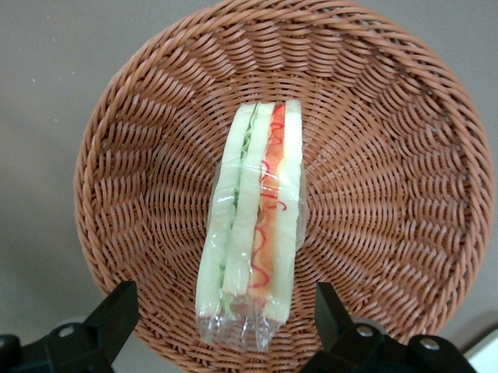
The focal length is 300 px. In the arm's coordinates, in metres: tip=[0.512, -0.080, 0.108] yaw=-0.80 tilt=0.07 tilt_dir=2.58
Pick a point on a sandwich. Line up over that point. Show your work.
Sandwich: at (250, 225)
Spot straight below the gripper: (228, 287)
Error right in the picture ~ 0.012 m
Error up in the picture ~ 0.032 m
Picture right, in the arm's axes = (cos(yaw), sin(yaw)) = (cos(-0.80), sin(-0.80)) = (0.697, -0.717)
Picture up, in the arm's axes = (-sin(yaw), cos(yaw)) = (0.717, 0.697)
Move = error right * picture right + error up * picture up = 0.012 * (0.697, -0.717) + 0.032 * (0.717, 0.697) = (0.031, 0.014) m
Target = tip + move = (0.512, -0.080) + (0.031, 0.014) = (0.543, -0.066) m
Distance to move = sqrt(0.031**2 + 0.014**2) = 0.034 m
Lined up before moving (within 0.02 m)? 0.034 >= 0.02, so no
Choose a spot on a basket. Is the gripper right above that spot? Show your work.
Basket: at (397, 162)
Spot straight below the gripper: (228, 287)
Error right in the picture ~ 0.125 m
Error up in the picture ~ 0.057 m
Picture right, in the arm's axes = (cos(yaw), sin(yaw)) = (cos(-0.80), sin(-0.80)) = (0.697, -0.717)
Picture up, in the arm's axes = (-sin(yaw), cos(yaw)) = (0.717, 0.697)
Move = error right * picture right + error up * picture up = 0.125 * (0.697, -0.717) + 0.057 * (0.717, 0.697) = (0.128, -0.050) m
Target = tip + move = (0.512, -0.080) + (0.128, -0.050) = (0.640, -0.130) m
Distance to move = sqrt(0.128**2 + (-0.050)**2) = 0.137 m
Lined up (within 0.02 m)? 0.137 >= 0.02, so no
